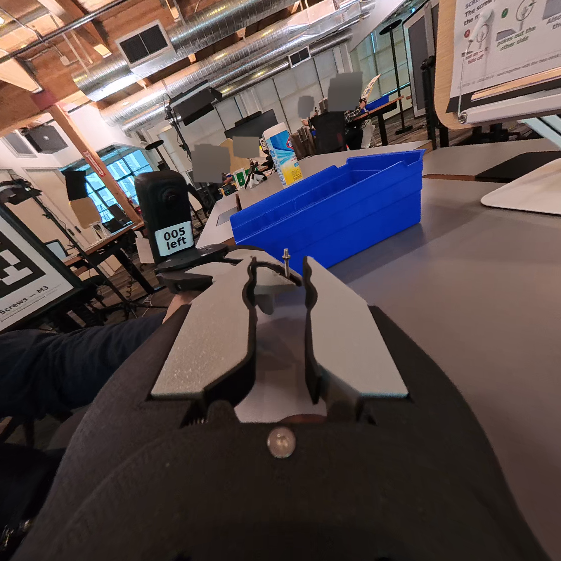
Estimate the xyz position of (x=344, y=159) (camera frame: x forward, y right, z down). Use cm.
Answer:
(99.2, 26.8, -50.8)

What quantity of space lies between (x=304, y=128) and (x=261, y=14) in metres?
1.858

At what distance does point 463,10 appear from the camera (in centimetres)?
26.4

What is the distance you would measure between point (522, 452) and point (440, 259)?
0.199m

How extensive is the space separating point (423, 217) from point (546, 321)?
23.9 cm

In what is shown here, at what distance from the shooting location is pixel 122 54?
10.659 ft

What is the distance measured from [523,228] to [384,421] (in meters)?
0.336

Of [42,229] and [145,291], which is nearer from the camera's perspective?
[145,291]

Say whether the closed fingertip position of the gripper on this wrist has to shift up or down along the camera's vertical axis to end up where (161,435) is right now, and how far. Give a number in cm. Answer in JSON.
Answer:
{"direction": "down", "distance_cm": 5.0}

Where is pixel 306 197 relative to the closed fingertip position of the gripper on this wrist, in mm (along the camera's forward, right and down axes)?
(347, 55, -161)

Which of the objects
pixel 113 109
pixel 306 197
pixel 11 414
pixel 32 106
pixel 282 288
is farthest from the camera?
pixel 113 109

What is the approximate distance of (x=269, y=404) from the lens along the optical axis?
211 mm

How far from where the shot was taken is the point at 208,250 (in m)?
0.246

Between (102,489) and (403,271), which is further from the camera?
(403,271)

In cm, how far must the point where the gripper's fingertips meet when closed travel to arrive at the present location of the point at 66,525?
13.1

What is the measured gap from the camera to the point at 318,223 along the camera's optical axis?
316 millimetres

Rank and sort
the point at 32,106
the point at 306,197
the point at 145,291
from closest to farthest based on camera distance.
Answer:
1. the point at 306,197
2. the point at 145,291
3. the point at 32,106

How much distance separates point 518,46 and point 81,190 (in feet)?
8.913

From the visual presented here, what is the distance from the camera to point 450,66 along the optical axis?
29.8cm

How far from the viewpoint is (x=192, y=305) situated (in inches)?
3.66

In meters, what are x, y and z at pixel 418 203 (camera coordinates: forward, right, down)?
(0.346, 0.203, -0.113)

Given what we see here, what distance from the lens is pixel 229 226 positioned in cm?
80.5

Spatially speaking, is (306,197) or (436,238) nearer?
(436,238)

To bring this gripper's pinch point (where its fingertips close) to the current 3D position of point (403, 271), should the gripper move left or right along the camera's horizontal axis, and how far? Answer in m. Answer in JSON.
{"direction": "right", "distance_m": 0.150}

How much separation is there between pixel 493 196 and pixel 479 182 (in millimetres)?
81

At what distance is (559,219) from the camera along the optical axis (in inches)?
9.99

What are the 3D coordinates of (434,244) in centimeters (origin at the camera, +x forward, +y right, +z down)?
(30.7, 20.1, -4.7)
